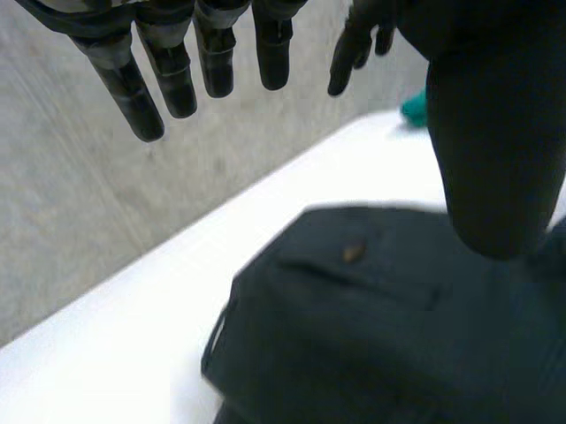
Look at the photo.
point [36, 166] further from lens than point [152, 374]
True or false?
True

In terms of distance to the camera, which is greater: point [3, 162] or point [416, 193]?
Point [3, 162]

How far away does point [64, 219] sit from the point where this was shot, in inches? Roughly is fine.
22 inches

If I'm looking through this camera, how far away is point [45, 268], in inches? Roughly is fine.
22 inches

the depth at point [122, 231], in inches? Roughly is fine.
24 inches

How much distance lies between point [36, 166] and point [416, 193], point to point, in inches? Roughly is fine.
22 inches

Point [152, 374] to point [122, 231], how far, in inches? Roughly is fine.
14 inches

